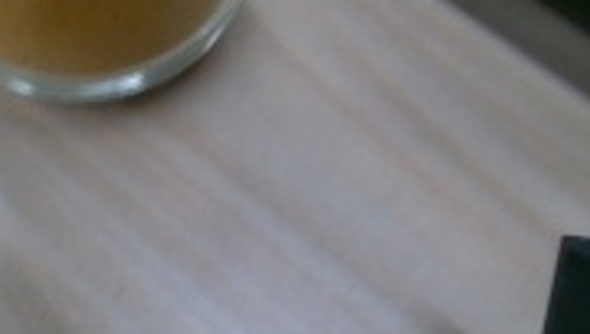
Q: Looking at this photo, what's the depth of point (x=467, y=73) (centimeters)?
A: 18.6
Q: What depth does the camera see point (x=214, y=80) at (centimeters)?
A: 17.2
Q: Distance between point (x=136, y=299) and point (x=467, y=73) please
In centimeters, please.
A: 9.8
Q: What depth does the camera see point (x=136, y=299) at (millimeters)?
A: 139
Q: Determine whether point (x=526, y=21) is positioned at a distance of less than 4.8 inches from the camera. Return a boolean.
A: false
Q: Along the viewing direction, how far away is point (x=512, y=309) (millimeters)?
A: 153
